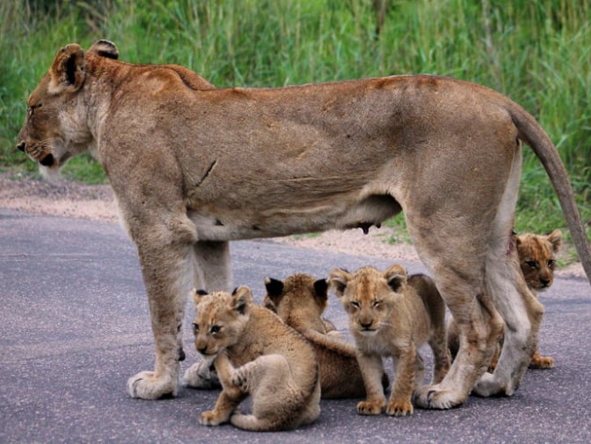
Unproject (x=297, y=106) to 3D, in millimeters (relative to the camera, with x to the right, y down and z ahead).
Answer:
(11, -563, 11688)

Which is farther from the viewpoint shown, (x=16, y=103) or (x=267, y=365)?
(x=16, y=103)

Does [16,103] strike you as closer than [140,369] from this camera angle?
No

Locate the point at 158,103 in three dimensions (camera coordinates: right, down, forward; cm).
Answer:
(-69, -59, 1204)

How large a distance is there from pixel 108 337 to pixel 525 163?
802cm

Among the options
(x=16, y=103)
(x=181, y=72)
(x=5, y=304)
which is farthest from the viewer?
(x=16, y=103)

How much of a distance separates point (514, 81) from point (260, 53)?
2.90 metres

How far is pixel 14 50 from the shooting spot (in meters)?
23.2

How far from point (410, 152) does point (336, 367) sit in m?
1.25

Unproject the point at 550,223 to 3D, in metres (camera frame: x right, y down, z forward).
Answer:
(2.11, 0.01, 19.82)

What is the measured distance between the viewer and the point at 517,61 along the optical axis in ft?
76.0

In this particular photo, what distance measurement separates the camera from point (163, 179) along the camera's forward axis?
38.5ft

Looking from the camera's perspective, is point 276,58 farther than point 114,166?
Yes

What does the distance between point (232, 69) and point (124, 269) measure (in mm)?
7047

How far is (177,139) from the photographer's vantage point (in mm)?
11867

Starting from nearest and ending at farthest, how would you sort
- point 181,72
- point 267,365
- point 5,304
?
point 267,365
point 181,72
point 5,304

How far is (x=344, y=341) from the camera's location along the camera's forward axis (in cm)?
1191

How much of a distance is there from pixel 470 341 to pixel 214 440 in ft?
5.31

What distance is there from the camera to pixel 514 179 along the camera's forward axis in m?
11.6

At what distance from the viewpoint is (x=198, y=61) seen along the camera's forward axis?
80.0ft

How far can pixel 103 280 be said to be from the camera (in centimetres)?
1688

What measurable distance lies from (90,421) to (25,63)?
12.3m

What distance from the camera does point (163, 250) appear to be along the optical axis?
11696 mm
